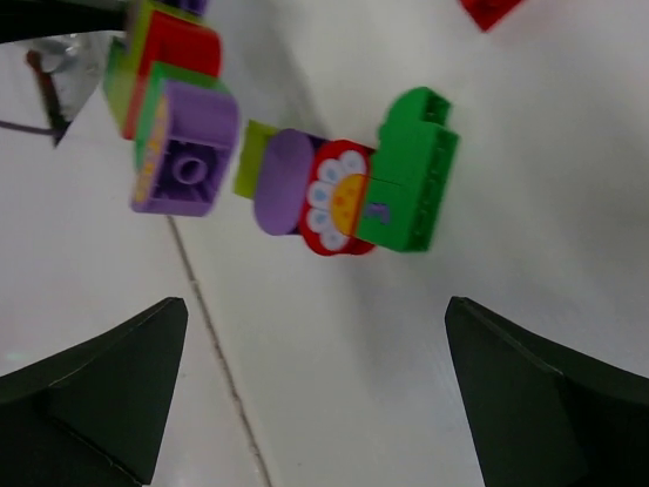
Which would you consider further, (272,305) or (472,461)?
(272,305)

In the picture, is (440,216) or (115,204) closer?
(440,216)

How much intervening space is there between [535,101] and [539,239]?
65mm

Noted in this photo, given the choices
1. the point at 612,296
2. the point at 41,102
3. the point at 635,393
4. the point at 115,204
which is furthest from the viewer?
the point at 41,102

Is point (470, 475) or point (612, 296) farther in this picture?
point (470, 475)

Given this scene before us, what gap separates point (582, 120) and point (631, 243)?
0.190 ft

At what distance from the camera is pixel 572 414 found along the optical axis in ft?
0.254

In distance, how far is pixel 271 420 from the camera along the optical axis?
1.034 feet

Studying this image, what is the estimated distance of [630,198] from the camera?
19.4 centimetres

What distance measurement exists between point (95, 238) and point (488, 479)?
0.422 metres

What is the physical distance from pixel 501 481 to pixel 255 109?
0.914ft

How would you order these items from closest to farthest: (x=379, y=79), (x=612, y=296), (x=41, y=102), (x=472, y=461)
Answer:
(x=612, y=296)
(x=472, y=461)
(x=379, y=79)
(x=41, y=102)

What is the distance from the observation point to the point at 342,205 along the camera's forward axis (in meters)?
0.244

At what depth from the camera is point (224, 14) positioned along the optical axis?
34.3cm

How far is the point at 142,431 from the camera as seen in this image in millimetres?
114

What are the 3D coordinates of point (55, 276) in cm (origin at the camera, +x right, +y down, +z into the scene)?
(-28.8, 3.5, 49.0)

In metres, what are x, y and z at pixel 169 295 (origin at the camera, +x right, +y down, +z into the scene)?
(-0.126, 0.042, 0.375)

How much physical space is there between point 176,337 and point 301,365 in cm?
16.7

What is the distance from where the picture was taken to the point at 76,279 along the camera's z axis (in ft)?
1.517

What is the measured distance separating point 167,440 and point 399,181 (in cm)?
29.6

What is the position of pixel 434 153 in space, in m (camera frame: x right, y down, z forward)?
(0.052, -0.043, 0.218)

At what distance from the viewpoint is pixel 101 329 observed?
0.435 m

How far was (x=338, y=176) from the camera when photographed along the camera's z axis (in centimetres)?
24.5
